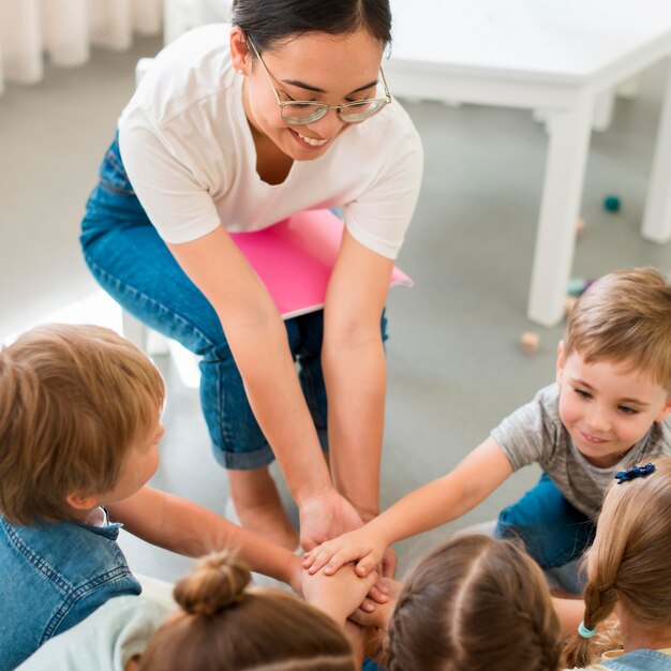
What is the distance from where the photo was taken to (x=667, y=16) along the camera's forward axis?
193cm

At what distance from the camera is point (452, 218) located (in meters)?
2.29

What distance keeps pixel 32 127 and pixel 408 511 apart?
5.37ft

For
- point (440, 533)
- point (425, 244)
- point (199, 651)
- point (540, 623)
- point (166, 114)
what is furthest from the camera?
point (425, 244)

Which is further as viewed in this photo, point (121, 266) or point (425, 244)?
point (425, 244)

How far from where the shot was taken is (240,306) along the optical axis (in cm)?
125

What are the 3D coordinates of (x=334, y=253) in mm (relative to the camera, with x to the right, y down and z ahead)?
(-1, -116, 1434)

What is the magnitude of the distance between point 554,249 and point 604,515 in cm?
92

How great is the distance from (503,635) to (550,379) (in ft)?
3.39

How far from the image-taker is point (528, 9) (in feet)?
6.45

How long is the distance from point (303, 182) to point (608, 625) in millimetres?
670

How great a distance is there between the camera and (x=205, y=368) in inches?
52.7

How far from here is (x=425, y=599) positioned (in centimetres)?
86

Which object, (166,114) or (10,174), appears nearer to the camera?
(166,114)

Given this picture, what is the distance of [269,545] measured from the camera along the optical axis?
1208mm

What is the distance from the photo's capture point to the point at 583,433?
48.9 inches

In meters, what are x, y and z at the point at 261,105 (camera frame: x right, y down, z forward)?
(-0.09, -0.26, 1.16)

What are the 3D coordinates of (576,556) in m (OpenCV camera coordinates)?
(0.33, 0.30, 1.39)

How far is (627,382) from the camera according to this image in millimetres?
1195

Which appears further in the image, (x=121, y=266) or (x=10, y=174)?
(x=10, y=174)

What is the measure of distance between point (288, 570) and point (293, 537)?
227mm

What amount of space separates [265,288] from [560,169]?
2.47 feet

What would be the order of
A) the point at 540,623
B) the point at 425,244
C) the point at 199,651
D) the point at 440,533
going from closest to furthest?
1. the point at 199,651
2. the point at 540,623
3. the point at 440,533
4. the point at 425,244
